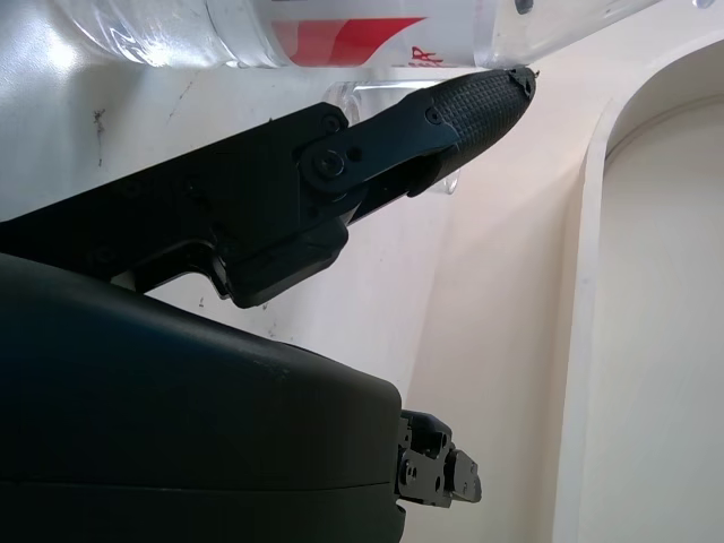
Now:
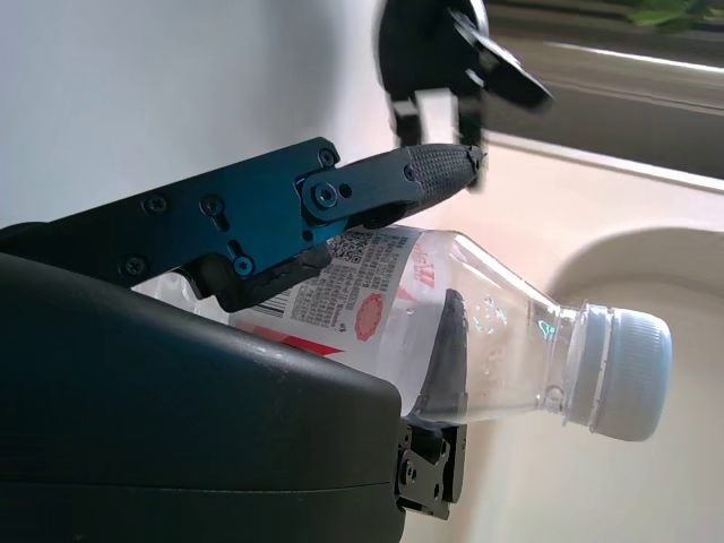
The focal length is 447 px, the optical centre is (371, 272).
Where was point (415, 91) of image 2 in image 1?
out of view
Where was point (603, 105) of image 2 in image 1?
out of view
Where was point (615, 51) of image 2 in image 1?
out of view
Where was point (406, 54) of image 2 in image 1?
out of view
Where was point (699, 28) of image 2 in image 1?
out of view
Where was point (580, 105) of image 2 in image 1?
out of view
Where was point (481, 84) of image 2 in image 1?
out of view
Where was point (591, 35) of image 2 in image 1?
out of view
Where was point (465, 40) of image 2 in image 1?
out of view
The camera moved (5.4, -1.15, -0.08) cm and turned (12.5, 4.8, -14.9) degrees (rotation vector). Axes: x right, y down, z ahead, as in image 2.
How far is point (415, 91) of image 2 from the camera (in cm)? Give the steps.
In image 1: out of view, so can't triangulate
Depth by eye ≈ 32.8 cm
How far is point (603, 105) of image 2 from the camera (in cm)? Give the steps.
In image 1: out of view, so can't triangulate
Depth by eye ≈ 154.2 cm
